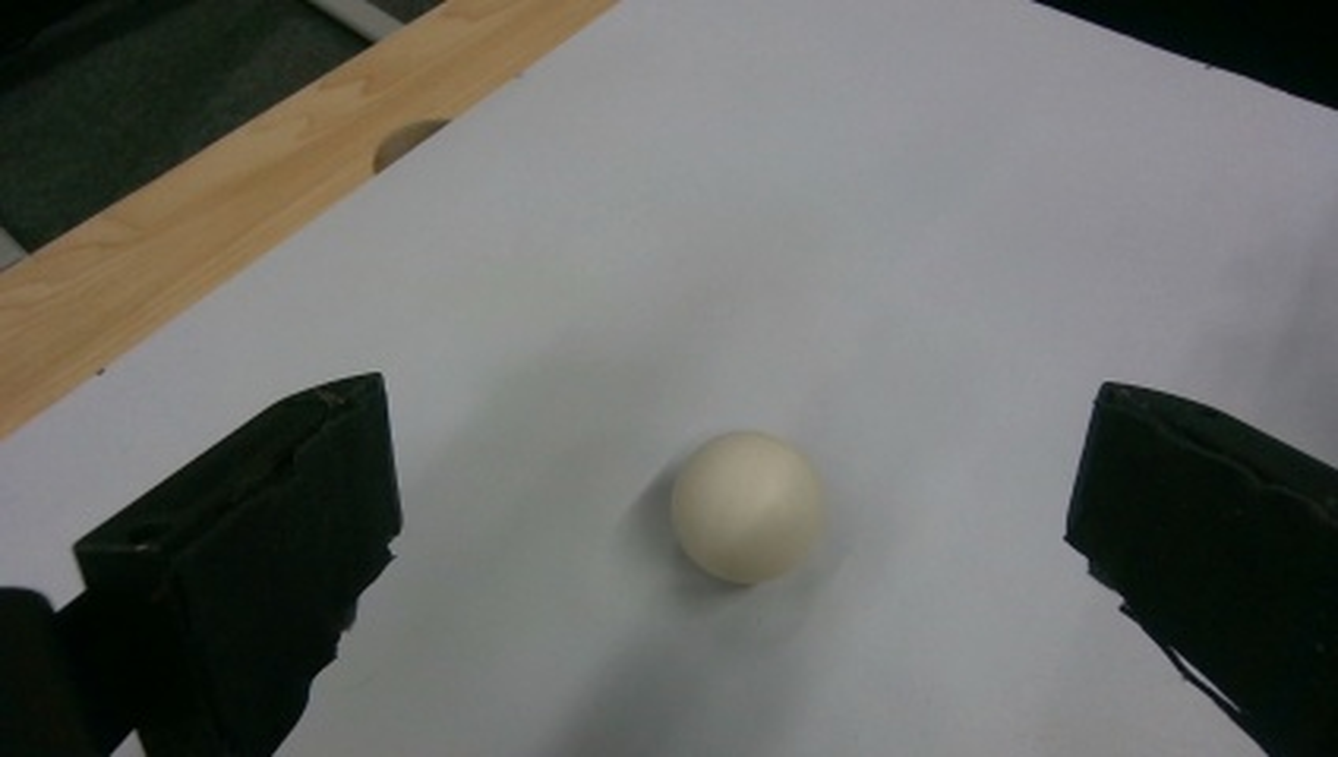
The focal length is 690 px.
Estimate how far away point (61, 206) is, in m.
1.10
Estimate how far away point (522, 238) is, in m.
0.26
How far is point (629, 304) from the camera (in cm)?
24.4
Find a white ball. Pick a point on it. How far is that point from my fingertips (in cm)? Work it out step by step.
Where the fingertips would meet: pixel (727, 425), depth ≈ 11.4 cm
White ball: pixel (749, 522), depth ≈ 16.8 cm
Forward = object depth − fingertip depth = 16.8 − 11.4 = 5.4 cm
Right of the fingertips ≈ 1.0 cm
Down from the fingertips ≈ 2.7 cm
Distance = √(forward² + right² + down²) = √(5.4² + 1.0² + 2.7²) = 6.1 cm
